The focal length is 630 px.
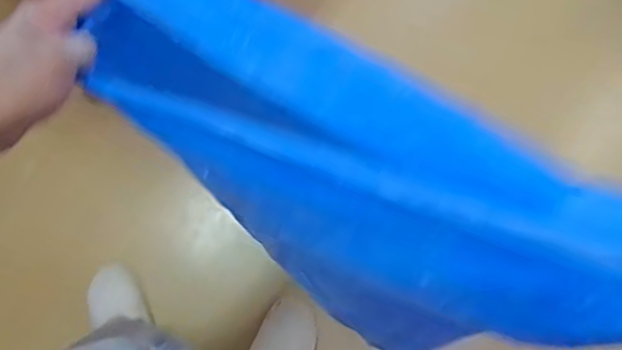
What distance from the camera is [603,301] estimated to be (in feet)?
1.25

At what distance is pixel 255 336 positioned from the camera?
4.457 feet

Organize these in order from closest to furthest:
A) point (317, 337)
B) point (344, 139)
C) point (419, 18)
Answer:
point (344, 139)
point (317, 337)
point (419, 18)

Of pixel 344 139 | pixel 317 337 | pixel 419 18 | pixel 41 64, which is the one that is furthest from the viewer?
pixel 419 18

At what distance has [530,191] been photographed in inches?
15.09

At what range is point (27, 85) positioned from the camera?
1.188 ft

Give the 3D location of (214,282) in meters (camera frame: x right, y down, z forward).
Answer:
(-0.211, 0.234, 1.385)

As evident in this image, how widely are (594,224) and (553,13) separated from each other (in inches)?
66.46

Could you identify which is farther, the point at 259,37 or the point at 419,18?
the point at 419,18

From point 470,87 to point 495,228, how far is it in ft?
5.75

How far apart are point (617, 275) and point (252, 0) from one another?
0.917ft

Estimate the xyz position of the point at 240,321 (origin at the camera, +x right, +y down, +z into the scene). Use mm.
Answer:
(-152, 315, 1369)

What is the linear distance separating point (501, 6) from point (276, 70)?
1658 millimetres

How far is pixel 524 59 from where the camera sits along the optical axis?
197.7 centimetres

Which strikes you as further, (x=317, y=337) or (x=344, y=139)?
(x=317, y=337)

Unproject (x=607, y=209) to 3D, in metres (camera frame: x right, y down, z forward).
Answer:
(0.171, 0.020, 0.370)

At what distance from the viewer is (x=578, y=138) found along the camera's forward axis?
2.11 m

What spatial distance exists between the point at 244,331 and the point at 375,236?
1.01m

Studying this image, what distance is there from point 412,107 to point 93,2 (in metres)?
0.22

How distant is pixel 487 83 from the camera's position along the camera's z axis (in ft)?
6.71

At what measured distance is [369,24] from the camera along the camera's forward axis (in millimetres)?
1964

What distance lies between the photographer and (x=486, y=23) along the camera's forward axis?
1952mm
